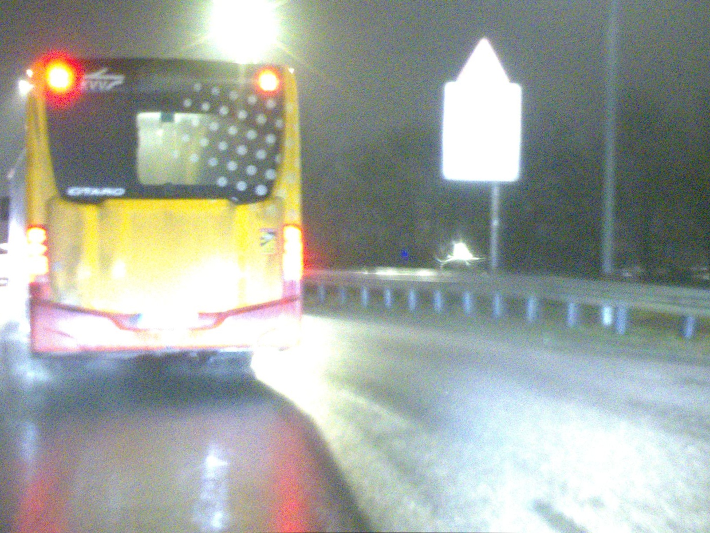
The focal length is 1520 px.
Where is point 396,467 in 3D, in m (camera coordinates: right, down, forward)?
(0.27, 1.30, 9.94)

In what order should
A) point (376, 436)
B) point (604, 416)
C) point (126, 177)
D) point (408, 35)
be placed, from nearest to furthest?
1. point (376, 436)
2. point (604, 416)
3. point (126, 177)
4. point (408, 35)

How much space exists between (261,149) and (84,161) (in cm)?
155

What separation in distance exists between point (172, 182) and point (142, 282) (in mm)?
907

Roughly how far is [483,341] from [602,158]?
238 inches

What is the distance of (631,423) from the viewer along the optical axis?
11.7 meters

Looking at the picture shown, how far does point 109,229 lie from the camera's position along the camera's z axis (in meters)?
13.3

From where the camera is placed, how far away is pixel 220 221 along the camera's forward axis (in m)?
13.4

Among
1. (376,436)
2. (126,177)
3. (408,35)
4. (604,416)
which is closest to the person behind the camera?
(376,436)

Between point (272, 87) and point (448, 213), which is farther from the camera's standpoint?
point (448, 213)

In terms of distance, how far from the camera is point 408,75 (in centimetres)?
2539

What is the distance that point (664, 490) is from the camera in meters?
8.87

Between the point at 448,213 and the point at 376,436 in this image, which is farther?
the point at 448,213

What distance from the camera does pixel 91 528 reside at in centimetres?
1318

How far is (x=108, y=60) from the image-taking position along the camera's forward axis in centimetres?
1322

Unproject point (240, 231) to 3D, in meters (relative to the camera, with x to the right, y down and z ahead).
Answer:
(-1.01, -0.31, 13.47)

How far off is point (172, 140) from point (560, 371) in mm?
5383

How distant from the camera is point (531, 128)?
25.6 metres

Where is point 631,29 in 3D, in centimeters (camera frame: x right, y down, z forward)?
(403, -342, 2211)

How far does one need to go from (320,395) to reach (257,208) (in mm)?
1816

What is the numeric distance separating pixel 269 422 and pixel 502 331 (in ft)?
25.5

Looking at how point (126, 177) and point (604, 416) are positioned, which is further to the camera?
point (126, 177)

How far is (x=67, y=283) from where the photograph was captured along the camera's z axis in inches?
519
